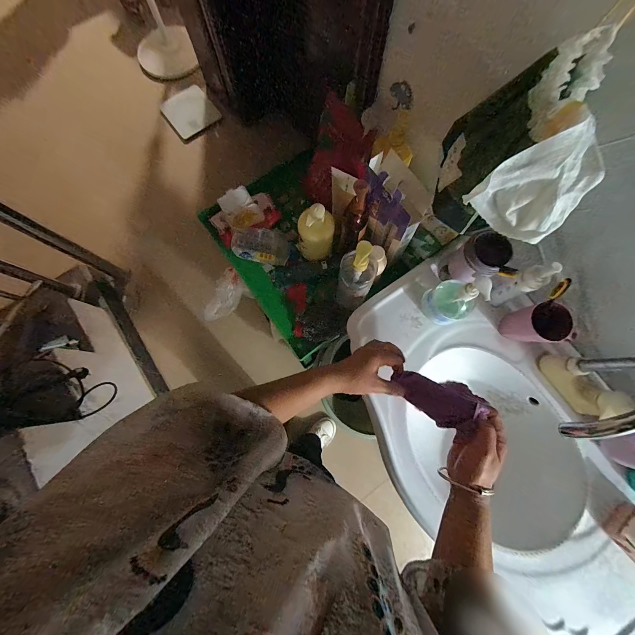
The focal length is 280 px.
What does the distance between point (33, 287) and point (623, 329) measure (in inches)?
66.43

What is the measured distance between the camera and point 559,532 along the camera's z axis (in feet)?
1.788

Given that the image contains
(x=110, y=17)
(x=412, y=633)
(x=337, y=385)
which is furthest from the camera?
(x=110, y=17)

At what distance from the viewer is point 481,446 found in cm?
36.5

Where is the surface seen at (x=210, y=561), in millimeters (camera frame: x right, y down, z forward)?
(-75, 171, 198)

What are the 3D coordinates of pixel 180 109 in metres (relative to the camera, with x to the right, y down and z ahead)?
(-0.753, -1.145, 1.562)

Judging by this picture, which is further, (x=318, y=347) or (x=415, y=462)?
(x=318, y=347)

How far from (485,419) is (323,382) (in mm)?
225

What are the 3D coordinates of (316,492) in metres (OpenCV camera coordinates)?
(-0.001, 0.204, 0.331)

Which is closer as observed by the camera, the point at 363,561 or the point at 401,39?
the point at 363,561

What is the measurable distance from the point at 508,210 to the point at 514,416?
0.493 m

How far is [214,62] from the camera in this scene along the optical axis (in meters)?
1.417

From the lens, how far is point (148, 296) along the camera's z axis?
143.8 centimetres

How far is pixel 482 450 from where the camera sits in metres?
0.362

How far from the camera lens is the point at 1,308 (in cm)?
100.9

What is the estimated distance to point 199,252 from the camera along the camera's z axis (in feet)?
5.901

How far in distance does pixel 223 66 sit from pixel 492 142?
156.8 cm

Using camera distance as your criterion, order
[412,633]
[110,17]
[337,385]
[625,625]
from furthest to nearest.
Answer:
[110,17]
[625,625]
[337,385]
[412,633]

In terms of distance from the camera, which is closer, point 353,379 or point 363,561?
point 363,561

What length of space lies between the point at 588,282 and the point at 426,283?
0.920 feet

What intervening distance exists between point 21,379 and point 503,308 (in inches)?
47.05

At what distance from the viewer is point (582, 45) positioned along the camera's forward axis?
298 millimetres

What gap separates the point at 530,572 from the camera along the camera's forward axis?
54.0 centimetres
